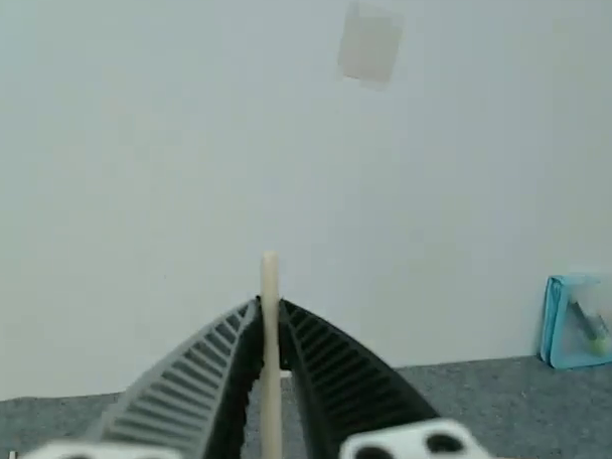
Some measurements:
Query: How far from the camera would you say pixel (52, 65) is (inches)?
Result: 13.8 in.
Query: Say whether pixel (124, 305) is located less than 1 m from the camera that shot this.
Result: Yes.
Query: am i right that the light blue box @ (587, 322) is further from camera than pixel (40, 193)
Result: Yes.
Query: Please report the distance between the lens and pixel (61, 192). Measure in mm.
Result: 388 mm.
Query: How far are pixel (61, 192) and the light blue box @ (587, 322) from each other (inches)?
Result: 24.1 in.
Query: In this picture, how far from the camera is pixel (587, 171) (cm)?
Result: 52.4 cm.
